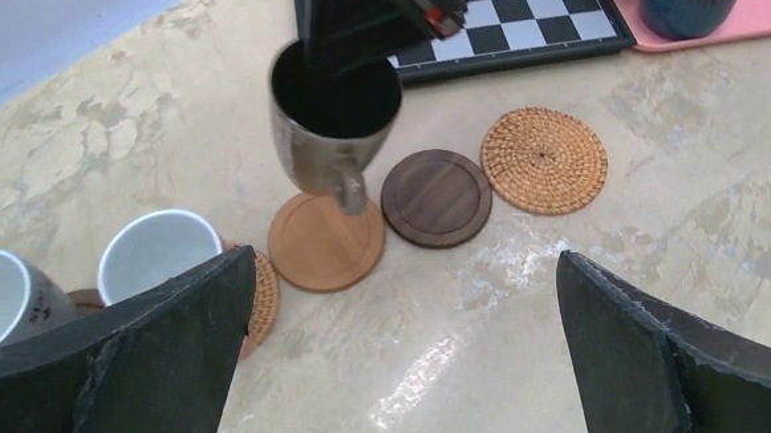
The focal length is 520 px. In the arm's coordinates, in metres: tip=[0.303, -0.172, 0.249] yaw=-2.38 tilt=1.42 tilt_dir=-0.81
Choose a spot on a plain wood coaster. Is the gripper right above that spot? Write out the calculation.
Plain wood coaster: pixel (327, 242)
Spot straight below the gripper: (419, 408)
Gap right in the picture ≈ -0.071 m
Gap up in the picture ≈ 0.116 m
Picture right, in the arm's axes = (cos(yaw), sin(yaw)) = (cos(-2.38), sin(-2.38)) = (-0.724, -0.690)
Picture up, in the arm's axes = (-sin(yaw), cos(yaw)) = (0.690, -0.724)
Move = gap right · picture right + gap up · picture up = -0.071 · (-0.724, -0.690) + 0.116 · (0.690, -0.724) = (0.131, -0.035) m
Target = tip + move = (0.303, -0.172) + (0.131, -0.035) = (0.434, -0.207) m
Length of the move = √(0.131² + (-0.035)²) = 0.136 m
Lined up (within 0.02 m)? 0.136 ≥ 0.02, so no
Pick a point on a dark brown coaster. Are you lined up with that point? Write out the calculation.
Dark brown coaster: pixel (437, 198)
Spot straight below the gripper: (419, 408)
Gap right in the picture ≈ 0.013 m
Gap up in the picture ≈ 0.156 m
Picture right, in the arm's axes = (cos(yaw), sin(yaw)) = (cos(-2.38), sin(-2.38)) = (-0.724, -0.690)
Picture up, in the arm's axes = (-sin(yaw), cos(yaw)) = (0.690, -0.724)
Move = gap right · picture right + gap up · picture up = 0.013 · (-0.724, -0.690) + 0.156 · (0.690, -0.724) = (0.098, -0.122) m
Target = tip + move = (0.303, -0.172) + (0.098, -0.122) = (0.401, -0.294) m
Length of the move = √(0.098² + (-0.122)²) = 0.156 m
Lined up (within 0.02 m)? 0.156 ≥ 0.02, so no
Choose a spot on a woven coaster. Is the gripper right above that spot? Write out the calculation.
Woven coaster: pixel (544, 160)
Spot straight below the gripper: (419, 408)
Gap right in the picture ≈ 0.104 m
Gap up in the picture ≈ 0.193 m
Picture right, in the arm's axes = (cos(yaw), sin(yaw)) = (cos(-2.38), sin(-2.38)) = (-0.724, -0.690)
Picture up, in the arm's axes = (-sin(yaw), cos(yaw)) = (0.690, -0.724)
Move = gap right · picture right + gap up · picture up = 0.104 · (-0.724, -0.690) + 0.193 · (0.690, -0.724) = (0.058, -0.211) m
Target = tip + move = (0.303, -0.172) + (0.058, -0.211) = (0.361, -0.383) m
Length of the move = √(0.058² + (-0.211)²) = 0.219 m
Lined up (within 0.02 m)? 0.219 ≥ 0.02, so no
